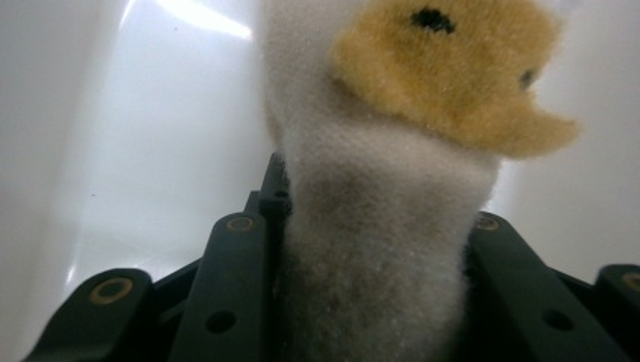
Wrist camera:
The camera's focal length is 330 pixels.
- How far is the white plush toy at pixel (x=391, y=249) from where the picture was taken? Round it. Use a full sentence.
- The picture puts the white plush toy at pixel (x=391, y=249) at a depth of 6 cm.
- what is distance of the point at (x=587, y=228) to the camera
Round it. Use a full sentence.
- The estimated depth of the point at (x=587, y=228) from the camera is 18 cm.
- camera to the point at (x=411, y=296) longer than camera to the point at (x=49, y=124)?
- no
